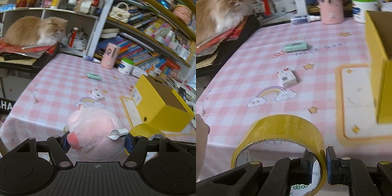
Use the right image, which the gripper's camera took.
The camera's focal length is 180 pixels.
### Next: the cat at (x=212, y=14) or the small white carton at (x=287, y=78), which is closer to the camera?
The small white carton

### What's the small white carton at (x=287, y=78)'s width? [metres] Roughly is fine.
Around 0.03 meters

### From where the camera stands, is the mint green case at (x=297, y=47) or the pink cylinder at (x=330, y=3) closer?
The mint green case

